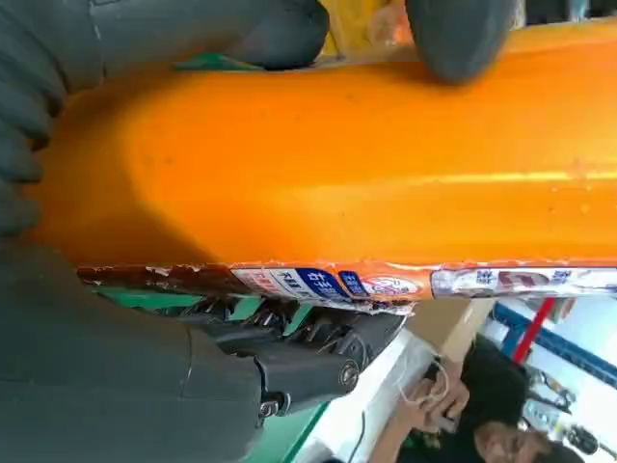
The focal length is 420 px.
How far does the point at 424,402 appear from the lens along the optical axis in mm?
1152

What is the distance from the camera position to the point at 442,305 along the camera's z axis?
2.576ft

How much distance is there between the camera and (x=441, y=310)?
782 millimetres

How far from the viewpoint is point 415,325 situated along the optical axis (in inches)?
31.11
